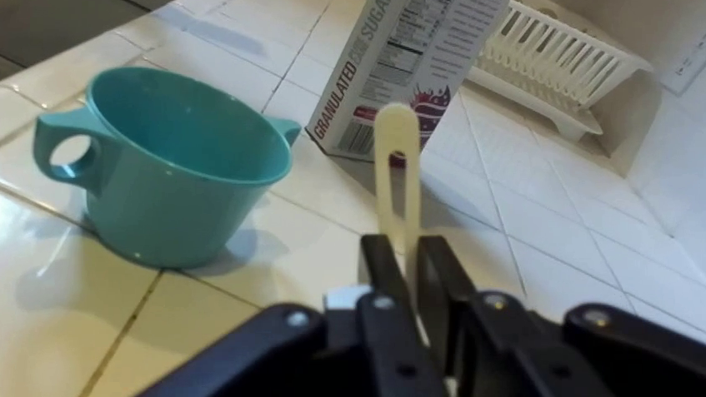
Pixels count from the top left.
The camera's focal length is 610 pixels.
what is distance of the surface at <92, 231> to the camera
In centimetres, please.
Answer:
27.3
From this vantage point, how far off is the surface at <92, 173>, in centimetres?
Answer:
24.5
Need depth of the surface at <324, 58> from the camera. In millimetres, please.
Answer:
703
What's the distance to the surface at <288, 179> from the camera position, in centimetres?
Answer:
41.4
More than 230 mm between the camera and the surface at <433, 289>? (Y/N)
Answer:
N
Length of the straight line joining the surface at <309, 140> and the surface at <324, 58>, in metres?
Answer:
0.246
